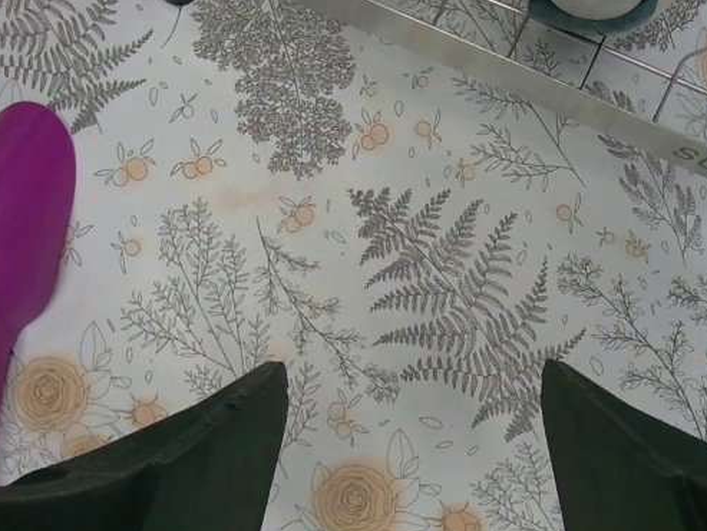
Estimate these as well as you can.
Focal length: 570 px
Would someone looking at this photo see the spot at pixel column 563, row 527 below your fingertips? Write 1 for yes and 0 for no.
1

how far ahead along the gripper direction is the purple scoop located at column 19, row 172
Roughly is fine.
~15 cm

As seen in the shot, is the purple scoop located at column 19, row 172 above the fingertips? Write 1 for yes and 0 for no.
1

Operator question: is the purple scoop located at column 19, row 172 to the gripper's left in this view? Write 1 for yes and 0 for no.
1

